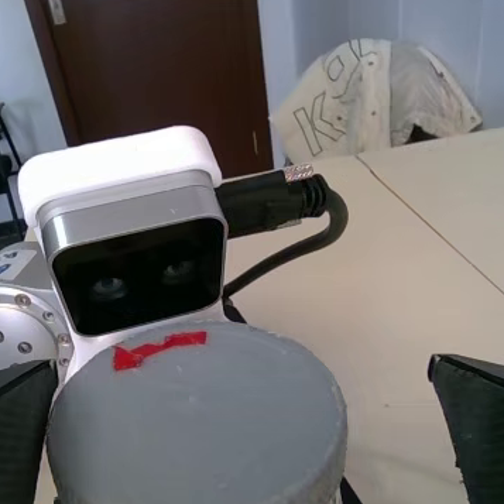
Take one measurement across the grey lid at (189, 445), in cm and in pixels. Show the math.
Physical size ≈ 4.5 cm
Opposite edges: (48, 445), (345, 445)
Size in the image = 345 - 48 = 297 px
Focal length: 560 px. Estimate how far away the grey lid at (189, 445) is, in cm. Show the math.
Distance = focal length · physical size / size in the image = 560 · 4.5 / 297 = 8.5 cm
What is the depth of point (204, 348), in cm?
9.8
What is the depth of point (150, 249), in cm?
12.3
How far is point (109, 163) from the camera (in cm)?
12.3
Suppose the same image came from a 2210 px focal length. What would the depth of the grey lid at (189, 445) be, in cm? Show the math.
Distance = focal length · physical size / size in the image = 2210 · 4.5 / 297 = 33.5 cm
